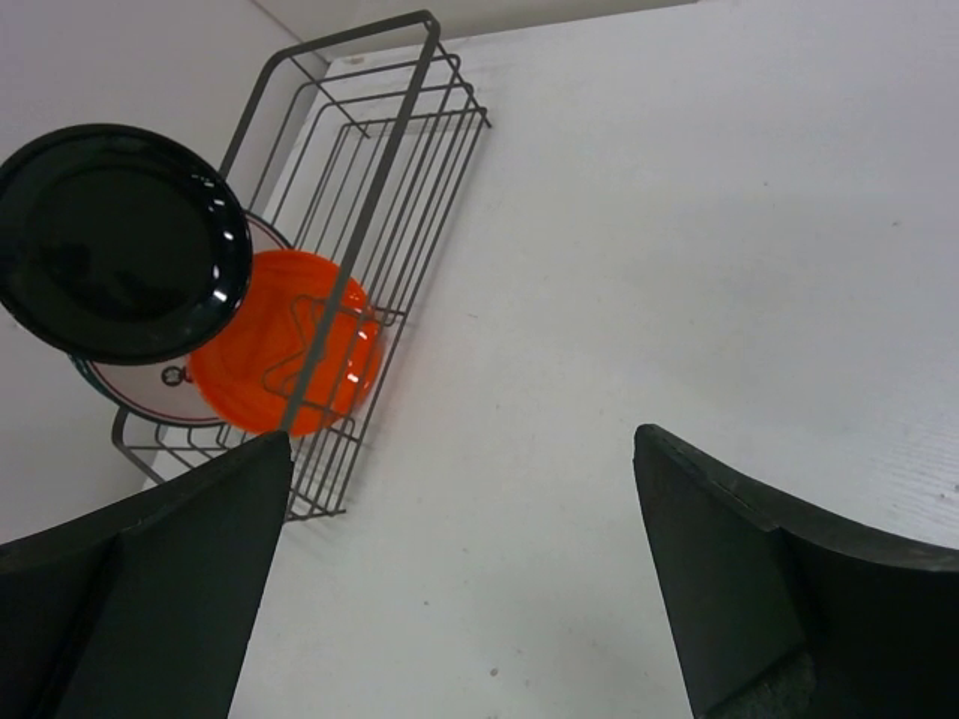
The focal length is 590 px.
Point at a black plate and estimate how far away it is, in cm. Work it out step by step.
Position in the image: (128, 253)
Edge pixels: (125, 128), (125, 363)
Apparent size = 363 − 128 = 235 px
Actual size ≈ 14.6 cm
Depth = focal length × actual size ÷ apparent size = 590 × 14.6 ÷ 235 = 36.7 cm
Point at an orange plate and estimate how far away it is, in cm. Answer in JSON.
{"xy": [244, 370], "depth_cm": 45.4}
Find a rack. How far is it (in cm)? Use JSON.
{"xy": [357, 171], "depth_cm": 61.9}
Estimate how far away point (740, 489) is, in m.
0.098
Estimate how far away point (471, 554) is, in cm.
40.3
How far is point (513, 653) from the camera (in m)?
0.364
